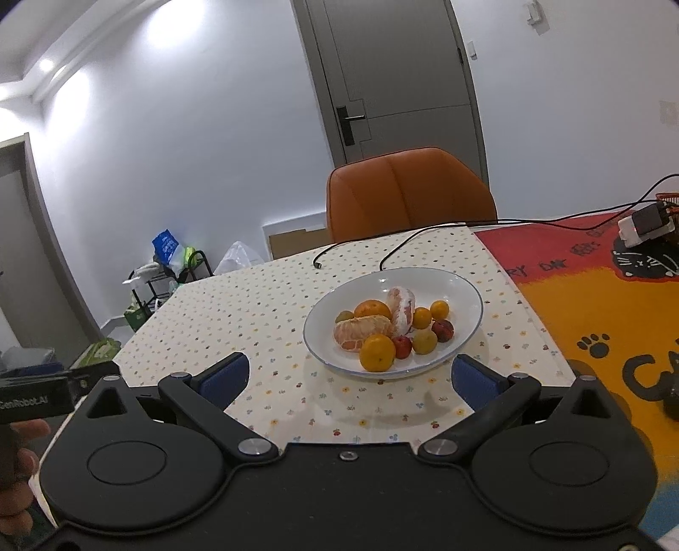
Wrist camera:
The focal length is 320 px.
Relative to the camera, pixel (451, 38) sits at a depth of 134 centimetres.
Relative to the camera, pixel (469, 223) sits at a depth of 64 centimetres.
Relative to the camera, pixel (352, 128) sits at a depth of 163 centimetres.
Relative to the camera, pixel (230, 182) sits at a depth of 179 centimetres.
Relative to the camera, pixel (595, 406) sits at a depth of 6 centimetres.
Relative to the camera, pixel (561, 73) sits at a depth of 69 centimetres.
